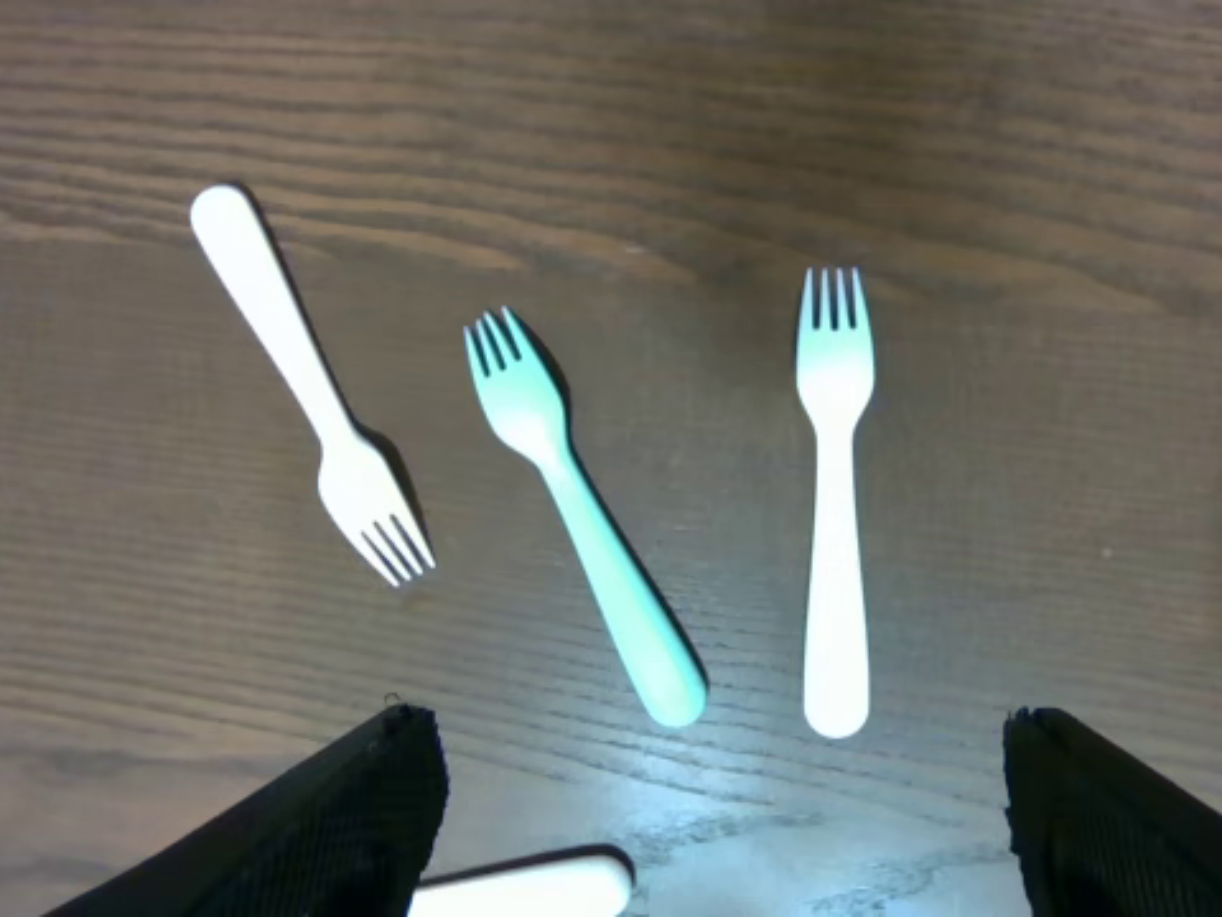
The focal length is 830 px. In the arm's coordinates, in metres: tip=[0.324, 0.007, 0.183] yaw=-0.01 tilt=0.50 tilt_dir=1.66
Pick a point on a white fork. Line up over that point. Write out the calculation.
White fork: pixel (836, 329)
Going straight down, the gripper lands at: (742, 577)
Gap right in the picture: about 0.030 m
Gap up in the picture: about 0.084 m
Picture right, in the arm's axes = (cos(yaw), sin(yaw)) = (cos(-0.01), sin(-0.01)) = (1.000, -0.010)
Picture up, in the arm's axes = (-sin(yaw), cos(yaw)) = (0.010, 1.000)
Move = gap right * picture right + gap up * picture up = 0.030 * (1.000, -0.010) + 0.084 * (0.010, 1.000) = (0.031, 0.084) m
Goal = tip + move = (0.324, 0.007) + (0.031, 0.084) = (0.355, 0.091) m
Distance to move = sqrt(0.031^2 + 0.084^2) = 0.090 m
Lined up already (within 0.02 m)? 0.090 >= 0.02, so no
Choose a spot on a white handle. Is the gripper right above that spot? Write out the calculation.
White handle: pixel (230, 230)
Going straight down, the gripper lands at: (742, 577)
Gap right in the picture: about -0.187 m
Gap up in the picture: about 0.122 m
Picture right, in the arm's axes = (cos(yaw), sin(yaw)) = (cos(-0.01), sin(-0.01)) = (1.000, -0.010)
Picture up, in the arm's axes = (-sin(yaw), cos(yaw)) = (0.010, 1.000)
Move = gap right * picture right + gap up * picture up = -0.187 * (1.000, -0.010) + 0.122 * (0.010, 1.000) = (-0.186, 0.124) m
Goal = tip + move = (0.324, 0.007) + (-0.186, 0.124) = (0.138, 0.131) m
Distance to move = sqrt((-0.186)^2 + 0.124^2) = 0.224 m
Lined up (within 0.02 m)? 0.224 >= 0.02, so no
